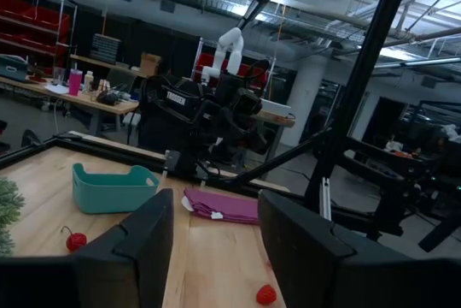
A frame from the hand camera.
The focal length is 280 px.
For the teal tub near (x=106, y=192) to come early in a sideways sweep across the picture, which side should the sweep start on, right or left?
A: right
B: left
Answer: B
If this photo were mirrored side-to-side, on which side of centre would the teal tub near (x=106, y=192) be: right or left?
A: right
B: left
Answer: A
